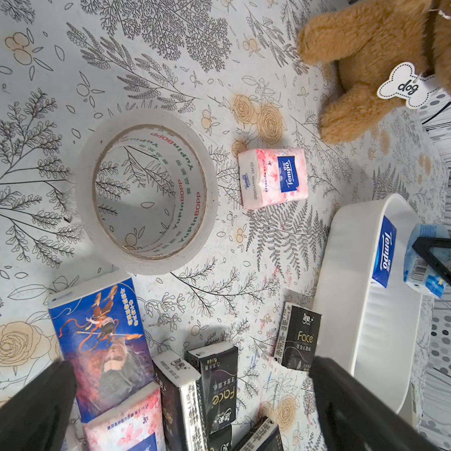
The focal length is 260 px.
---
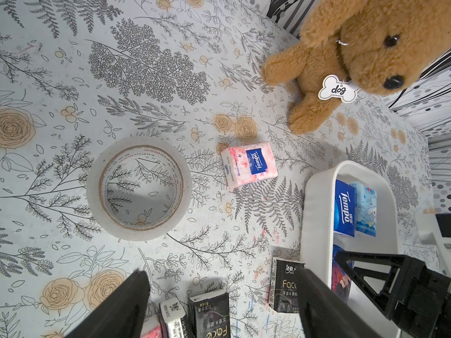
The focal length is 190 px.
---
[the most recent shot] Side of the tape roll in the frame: left.
